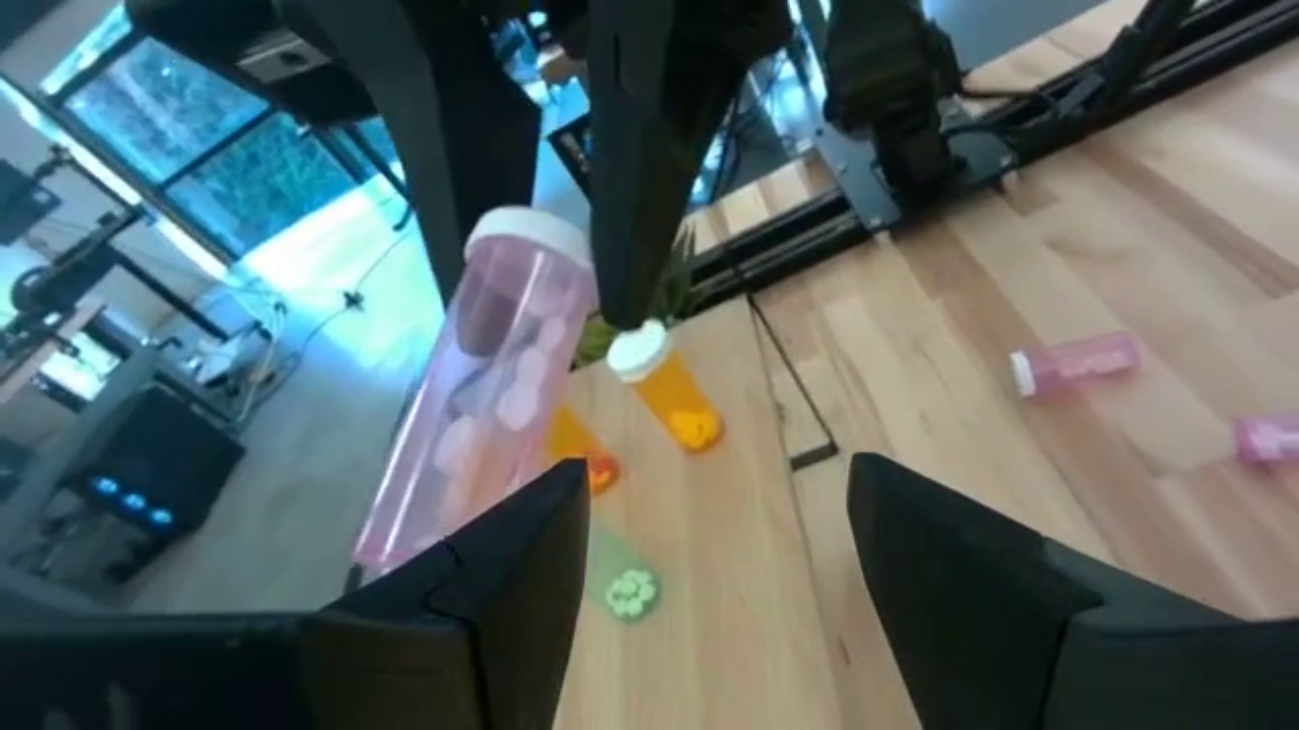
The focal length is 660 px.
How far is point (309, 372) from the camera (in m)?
3.32
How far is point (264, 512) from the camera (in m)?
2.60
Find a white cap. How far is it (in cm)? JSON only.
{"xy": [634, 357], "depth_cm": 26.0}
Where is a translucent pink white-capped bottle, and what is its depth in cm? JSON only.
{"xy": [1269, 432], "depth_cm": 31.3}
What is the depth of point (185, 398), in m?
3.08
